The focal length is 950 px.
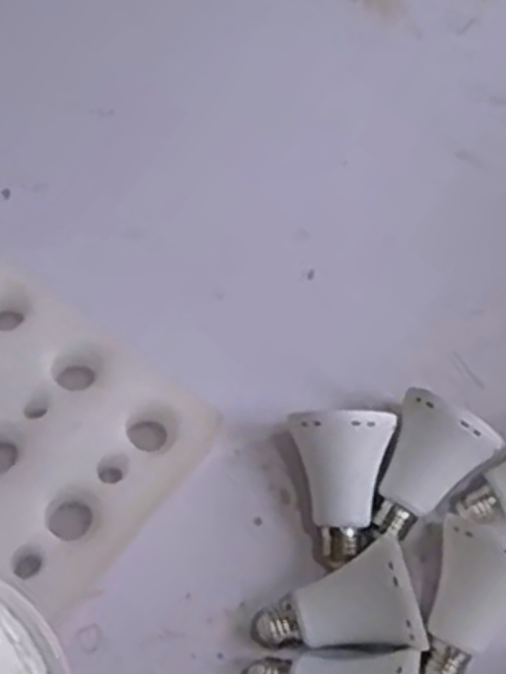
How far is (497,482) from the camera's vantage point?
57.5 centimetres

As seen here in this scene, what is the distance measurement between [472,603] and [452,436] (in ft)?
0.309

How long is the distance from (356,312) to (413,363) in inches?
2.05

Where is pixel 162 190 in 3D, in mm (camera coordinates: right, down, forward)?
(-66, -107, 683)

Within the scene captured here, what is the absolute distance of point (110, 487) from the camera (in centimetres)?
55.0

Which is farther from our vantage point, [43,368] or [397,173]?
[397,173]

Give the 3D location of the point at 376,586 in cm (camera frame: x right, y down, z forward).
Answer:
(7.0, 14.1, 53.8)

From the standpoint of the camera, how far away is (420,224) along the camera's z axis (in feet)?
2.245

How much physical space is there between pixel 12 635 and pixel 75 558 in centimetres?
29.0

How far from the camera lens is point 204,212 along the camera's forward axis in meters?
0.672

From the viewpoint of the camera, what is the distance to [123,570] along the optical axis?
563 mm

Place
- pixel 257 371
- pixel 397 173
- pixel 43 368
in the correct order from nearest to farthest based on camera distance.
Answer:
pixel 43 368, pixel 257 371, pixel 397 173

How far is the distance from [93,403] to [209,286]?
0.420 ft

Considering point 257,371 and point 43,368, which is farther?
point 257,371

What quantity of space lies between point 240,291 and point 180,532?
0.172 meters

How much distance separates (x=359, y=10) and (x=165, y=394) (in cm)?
37.8

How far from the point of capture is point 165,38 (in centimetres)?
73.7

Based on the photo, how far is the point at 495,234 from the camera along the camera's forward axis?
68.1 centimetres

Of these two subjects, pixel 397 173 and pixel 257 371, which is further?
pixel 397 173

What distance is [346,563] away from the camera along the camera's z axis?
0.546 metres

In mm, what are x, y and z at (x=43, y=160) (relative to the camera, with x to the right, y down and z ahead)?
(-153, -129, 686)

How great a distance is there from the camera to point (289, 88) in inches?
28.53

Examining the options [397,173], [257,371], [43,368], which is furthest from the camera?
[397,173]
